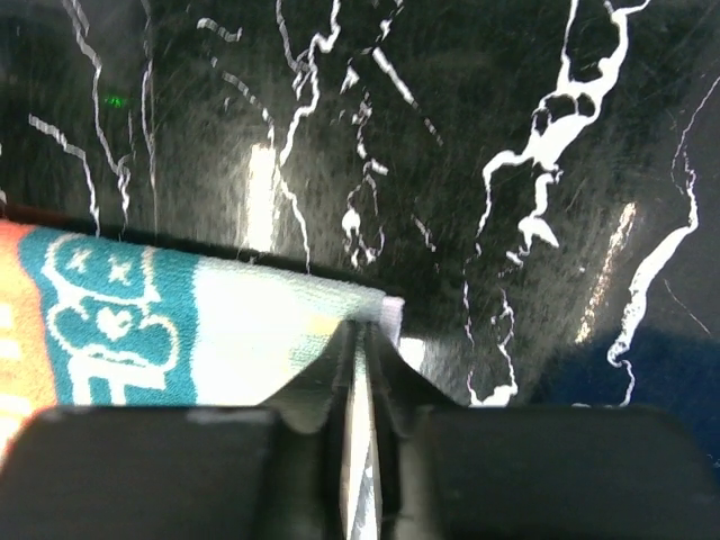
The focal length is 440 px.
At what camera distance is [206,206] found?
147mm

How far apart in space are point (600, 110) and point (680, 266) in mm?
53

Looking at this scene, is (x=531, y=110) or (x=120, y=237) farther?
(x=120, y=237)

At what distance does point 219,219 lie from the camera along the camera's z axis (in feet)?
0.486

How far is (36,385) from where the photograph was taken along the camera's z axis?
7.02 inches

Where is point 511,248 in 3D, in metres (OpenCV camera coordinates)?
(0.046, -0.008, 0.136)

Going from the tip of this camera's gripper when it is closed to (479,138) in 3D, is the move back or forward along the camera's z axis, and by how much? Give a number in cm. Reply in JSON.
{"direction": "back", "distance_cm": 2.3}

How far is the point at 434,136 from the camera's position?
128mm

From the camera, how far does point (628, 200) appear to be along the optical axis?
12.6 cm

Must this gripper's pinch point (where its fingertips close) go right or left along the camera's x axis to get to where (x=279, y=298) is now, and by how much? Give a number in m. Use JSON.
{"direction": "left", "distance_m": 0.027}

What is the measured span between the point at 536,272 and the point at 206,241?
11.0cm

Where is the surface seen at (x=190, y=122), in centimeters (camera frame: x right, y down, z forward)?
(-5.5, -4.8, 13.8)

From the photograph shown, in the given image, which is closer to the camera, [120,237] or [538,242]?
[538,242]

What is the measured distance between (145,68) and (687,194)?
16.4 centimetres

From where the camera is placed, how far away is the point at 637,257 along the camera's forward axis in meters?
0.132

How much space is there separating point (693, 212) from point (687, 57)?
0.136ft

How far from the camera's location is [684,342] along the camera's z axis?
0.455 ft

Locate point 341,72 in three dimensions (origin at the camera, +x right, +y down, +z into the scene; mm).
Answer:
(-7, -58, 126)

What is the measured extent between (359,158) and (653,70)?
82 millimetres

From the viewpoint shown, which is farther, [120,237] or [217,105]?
[120,237]

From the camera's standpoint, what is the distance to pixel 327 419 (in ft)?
0.236

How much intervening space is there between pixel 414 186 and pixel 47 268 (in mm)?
130

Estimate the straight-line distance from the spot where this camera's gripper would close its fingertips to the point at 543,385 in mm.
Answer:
67

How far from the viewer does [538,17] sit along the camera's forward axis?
11.4 centimetres

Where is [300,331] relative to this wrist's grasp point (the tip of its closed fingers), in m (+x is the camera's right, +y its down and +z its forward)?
(-0.020, 0.000, 0.001)
